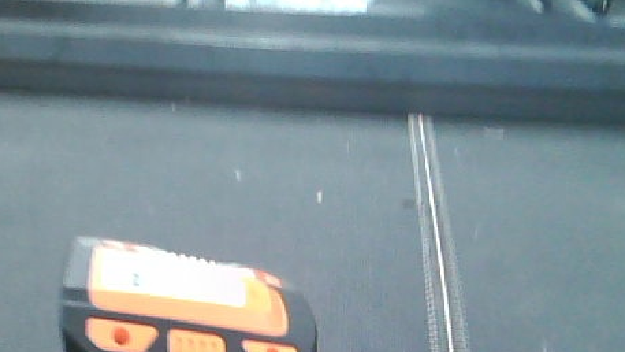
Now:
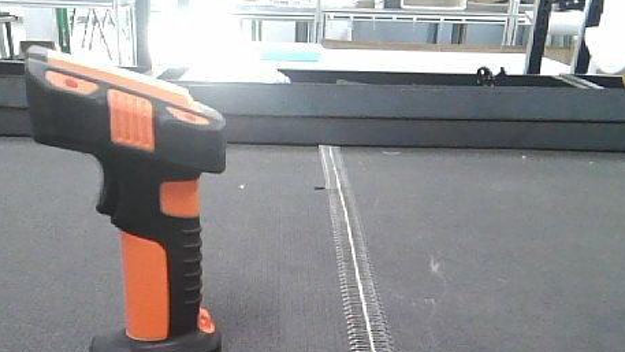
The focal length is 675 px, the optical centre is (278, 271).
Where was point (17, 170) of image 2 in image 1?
[71, 159]
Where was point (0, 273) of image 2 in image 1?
out of view
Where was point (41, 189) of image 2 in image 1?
[98, 197]
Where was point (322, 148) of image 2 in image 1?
[411, 122]
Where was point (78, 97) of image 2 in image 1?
out of view
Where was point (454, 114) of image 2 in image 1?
[574, 86]
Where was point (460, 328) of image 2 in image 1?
out of view
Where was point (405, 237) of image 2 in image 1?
[511, 301]
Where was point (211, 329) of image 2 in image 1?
out of view
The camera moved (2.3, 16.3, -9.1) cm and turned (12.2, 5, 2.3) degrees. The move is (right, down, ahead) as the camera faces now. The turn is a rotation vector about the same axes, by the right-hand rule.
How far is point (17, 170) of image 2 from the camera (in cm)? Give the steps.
Same point in image 1: (71, 159)
Lens distortion: small
With the camera's turn undone = (71, 159) rotated by (-12.2, -5, -2.3) degrees = (6, 312)
Parallax in y = 312 - 170 = 142 px
Pixels from centre = 312 - 271 = 41 px
Depth = (focal length * move down - pixels from centre * move ahead) / parallax = (675 * 16.3 - 41 * (-9.1)) / 142 = (11002.5 - (-373.1)) / 142 = 11375.6 / 142 = 80.1 cm
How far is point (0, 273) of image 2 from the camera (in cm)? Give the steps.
Same point in image 1: out of view, so can't triangulate
Estimated depth ≈ 53.8 cm
